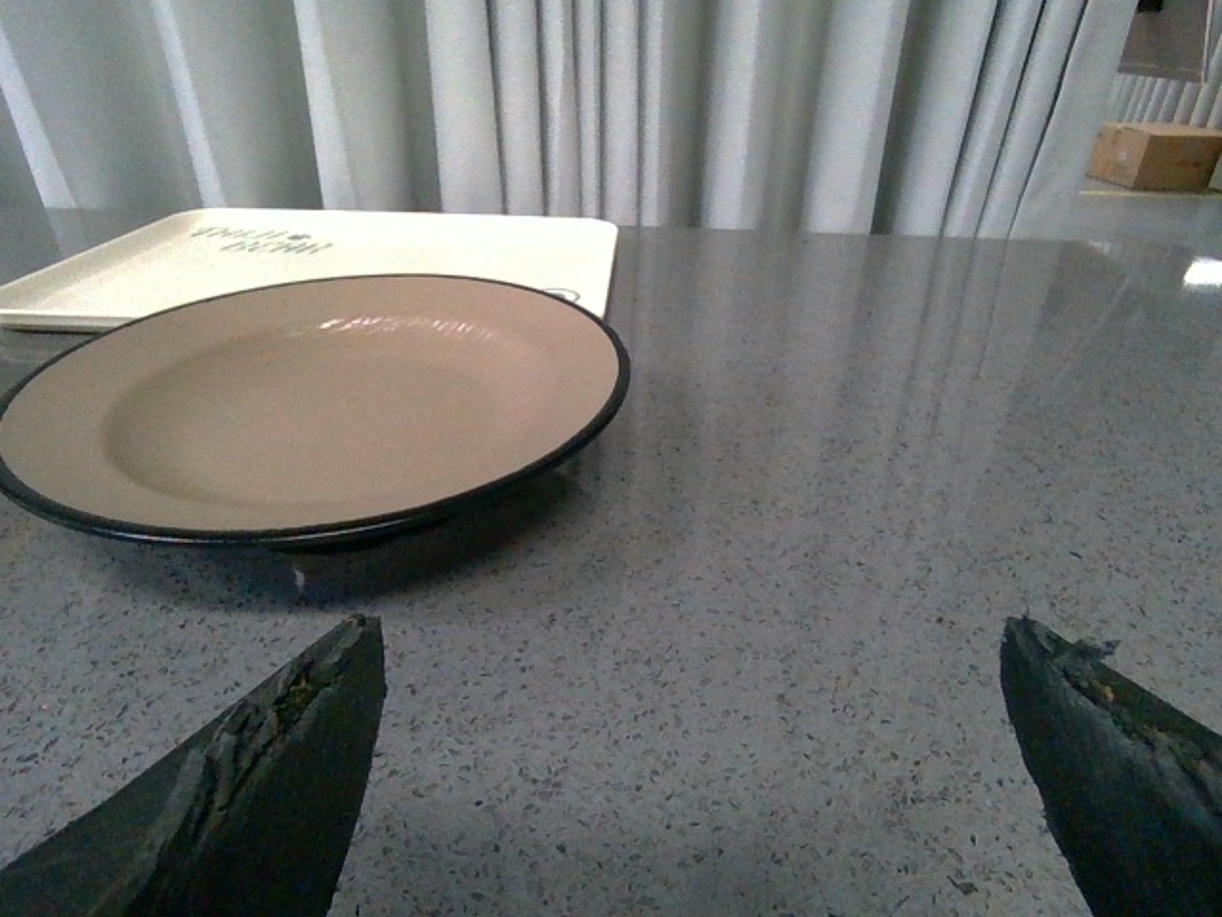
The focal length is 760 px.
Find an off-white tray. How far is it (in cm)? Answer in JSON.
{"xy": [193, 256], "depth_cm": 59.7}
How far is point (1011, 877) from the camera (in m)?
0.17
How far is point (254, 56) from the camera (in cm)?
65.5
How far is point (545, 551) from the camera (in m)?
0.28
